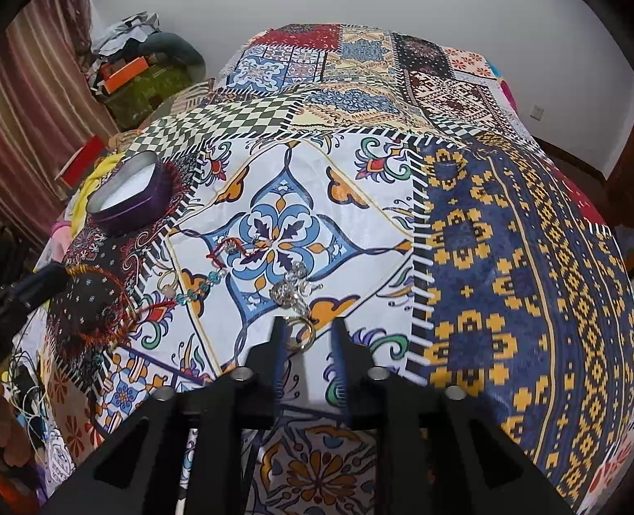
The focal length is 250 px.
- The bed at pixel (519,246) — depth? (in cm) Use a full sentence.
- The bed at pixel (519,246) lies at roughly 10.8 centimeters from the camera.
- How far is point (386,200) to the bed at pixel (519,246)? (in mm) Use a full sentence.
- A straight line from point (386,200) to the bed at pixel (519,246) would be 97 millimeters long.
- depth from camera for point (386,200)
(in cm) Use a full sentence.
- The z-distance from the camera to point (386,200) is 17.3 centimeters.
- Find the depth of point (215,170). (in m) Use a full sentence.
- The distance from the camera to point (215,170) is 0.210 meters.
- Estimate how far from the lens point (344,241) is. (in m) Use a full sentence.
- The camera sees point (344,241) at a depth of 0.170 meters.
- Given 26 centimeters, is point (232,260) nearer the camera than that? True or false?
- True
